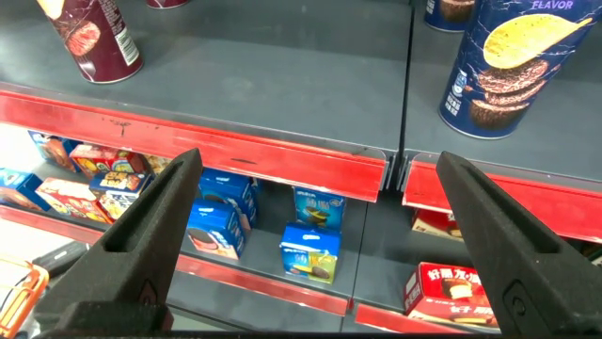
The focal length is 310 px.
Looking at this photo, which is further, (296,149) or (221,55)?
(221,55)

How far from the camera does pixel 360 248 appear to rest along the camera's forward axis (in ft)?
1.953

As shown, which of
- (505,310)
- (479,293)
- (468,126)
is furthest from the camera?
(479,293)

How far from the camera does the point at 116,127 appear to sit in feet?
1.037

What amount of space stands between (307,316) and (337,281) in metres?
0.254

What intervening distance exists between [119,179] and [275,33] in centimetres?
36.5

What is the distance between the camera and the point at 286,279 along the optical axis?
545 millimetres

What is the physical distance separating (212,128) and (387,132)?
16.4 centimetres

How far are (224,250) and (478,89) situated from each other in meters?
0.467

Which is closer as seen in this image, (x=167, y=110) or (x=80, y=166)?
(x=167, y=110)

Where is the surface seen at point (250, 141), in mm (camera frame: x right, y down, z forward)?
(-45, -24, 279)

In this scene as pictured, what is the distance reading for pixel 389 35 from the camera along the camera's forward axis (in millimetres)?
357

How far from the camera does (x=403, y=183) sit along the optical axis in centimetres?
25.6

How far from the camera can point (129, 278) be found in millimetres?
68

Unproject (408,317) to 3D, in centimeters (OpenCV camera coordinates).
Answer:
(18.2, 25.2, 51.5)

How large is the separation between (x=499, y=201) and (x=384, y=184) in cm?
16.8

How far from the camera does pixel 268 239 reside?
0.590 m

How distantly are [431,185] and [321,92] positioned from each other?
0.134 meters

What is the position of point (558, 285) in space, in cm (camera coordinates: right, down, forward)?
(5.6, 2.6, 6.6)

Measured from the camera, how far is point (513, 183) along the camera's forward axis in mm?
229

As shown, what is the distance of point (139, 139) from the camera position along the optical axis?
0.315 metres

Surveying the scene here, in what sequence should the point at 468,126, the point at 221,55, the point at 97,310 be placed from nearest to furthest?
1. the point at 97,310
2. the point at 468,126
3. the point at 221,55

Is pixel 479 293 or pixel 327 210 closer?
pixel 479 293
